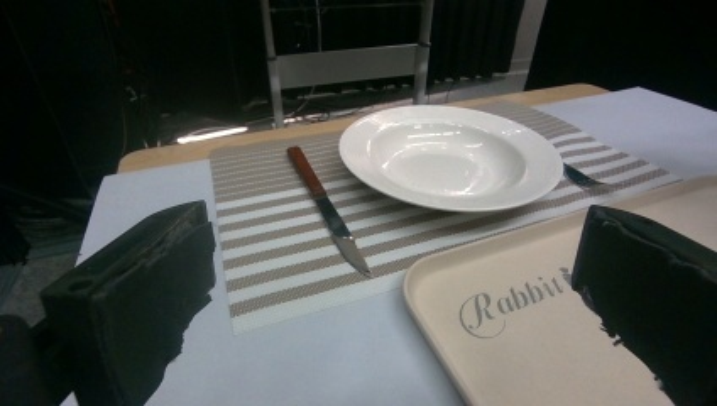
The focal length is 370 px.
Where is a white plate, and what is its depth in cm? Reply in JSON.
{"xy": [452, 158], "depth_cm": 40.2}
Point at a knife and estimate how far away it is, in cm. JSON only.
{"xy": [342, 237], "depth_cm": 30.3}
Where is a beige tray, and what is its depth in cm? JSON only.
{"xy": [533, 356], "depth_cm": 21.7}
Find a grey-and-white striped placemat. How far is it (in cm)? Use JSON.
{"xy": [291, 278], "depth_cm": 26.9}
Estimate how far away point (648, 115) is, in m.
0.518
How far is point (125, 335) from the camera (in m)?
0.062
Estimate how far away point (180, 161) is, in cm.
43.5
